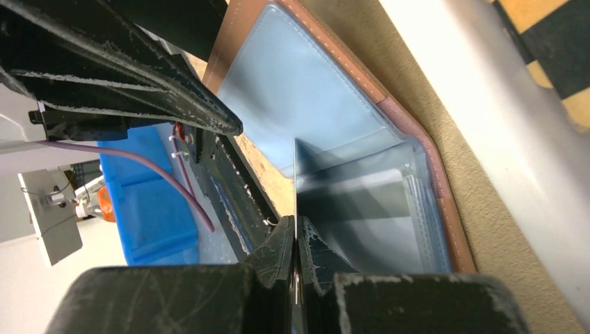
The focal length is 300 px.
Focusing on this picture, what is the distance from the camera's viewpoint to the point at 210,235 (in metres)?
0.438

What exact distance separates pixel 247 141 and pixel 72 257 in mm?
2869

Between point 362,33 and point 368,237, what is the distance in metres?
0.083

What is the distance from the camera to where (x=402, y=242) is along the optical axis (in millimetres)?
112

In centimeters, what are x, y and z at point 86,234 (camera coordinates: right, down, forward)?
(-182.8, 54.4, 255.3)

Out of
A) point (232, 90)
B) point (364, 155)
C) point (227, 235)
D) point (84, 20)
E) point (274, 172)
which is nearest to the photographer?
point (84, 20)

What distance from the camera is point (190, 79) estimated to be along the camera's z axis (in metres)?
0.113

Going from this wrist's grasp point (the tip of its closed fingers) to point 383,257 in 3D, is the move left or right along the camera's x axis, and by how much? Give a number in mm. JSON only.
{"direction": "right", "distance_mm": 35}

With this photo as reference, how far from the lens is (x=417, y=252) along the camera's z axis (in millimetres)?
107

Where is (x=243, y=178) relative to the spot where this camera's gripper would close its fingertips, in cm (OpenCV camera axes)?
(-5.1, -1.9, 12.9)

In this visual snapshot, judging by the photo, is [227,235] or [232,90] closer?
[232,90]

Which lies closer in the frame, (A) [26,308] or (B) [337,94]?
(B) [337,94]

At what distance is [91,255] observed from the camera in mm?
2450

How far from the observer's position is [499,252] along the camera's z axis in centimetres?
9.5

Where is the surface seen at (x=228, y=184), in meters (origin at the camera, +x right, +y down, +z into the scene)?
(-0.075, 0.014, 0.314)

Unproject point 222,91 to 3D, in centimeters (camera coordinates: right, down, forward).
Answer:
(-4.1, -4.2, 15.9)

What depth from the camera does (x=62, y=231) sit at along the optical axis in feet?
3.670

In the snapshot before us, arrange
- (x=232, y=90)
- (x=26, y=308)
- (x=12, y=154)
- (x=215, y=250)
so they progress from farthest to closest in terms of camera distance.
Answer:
1. (x=26, y=308)
2. (x=12, y=154)
3. (x=215, y=250)
4. (x=232, y=90)

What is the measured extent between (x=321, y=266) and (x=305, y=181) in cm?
8.1

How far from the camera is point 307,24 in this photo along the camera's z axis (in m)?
0.099

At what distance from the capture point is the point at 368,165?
120mm

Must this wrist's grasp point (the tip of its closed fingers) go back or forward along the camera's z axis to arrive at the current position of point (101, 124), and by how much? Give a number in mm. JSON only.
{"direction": "forward", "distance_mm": 191}

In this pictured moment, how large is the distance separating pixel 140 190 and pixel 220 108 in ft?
1.571

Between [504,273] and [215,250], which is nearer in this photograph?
[504,273]

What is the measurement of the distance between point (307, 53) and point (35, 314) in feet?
9.407

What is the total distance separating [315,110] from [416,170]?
1.80 inches

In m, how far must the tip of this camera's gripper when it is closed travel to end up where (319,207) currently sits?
0.014
